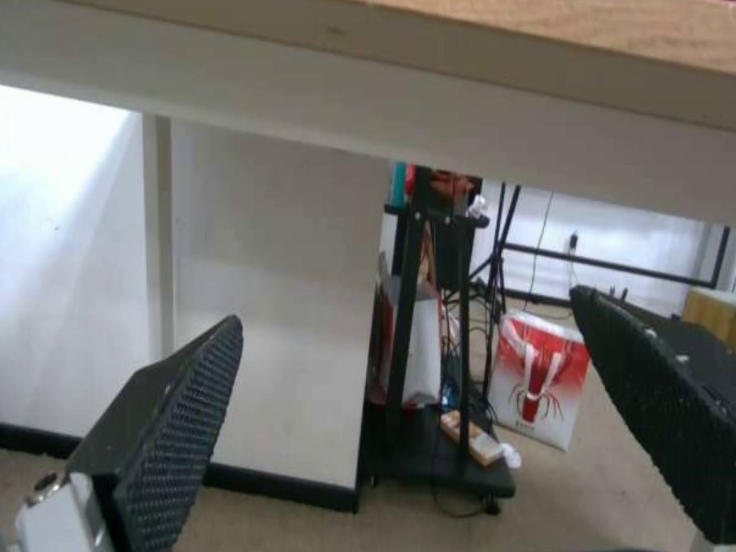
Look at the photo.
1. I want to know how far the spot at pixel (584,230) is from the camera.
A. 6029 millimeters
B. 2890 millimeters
B. 2890 millimeters
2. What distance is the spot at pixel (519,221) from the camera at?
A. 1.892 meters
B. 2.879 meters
B. 2.879 meters
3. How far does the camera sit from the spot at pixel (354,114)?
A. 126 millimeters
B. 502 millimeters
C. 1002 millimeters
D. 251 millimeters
D. 251 millimeters
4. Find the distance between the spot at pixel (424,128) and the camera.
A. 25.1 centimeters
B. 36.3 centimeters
A. 25.1 centimeters
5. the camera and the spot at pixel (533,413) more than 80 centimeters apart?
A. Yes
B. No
A. Yes
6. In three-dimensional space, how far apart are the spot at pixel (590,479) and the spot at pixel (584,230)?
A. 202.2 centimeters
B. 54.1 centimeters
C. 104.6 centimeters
A. 202.2 centimeters
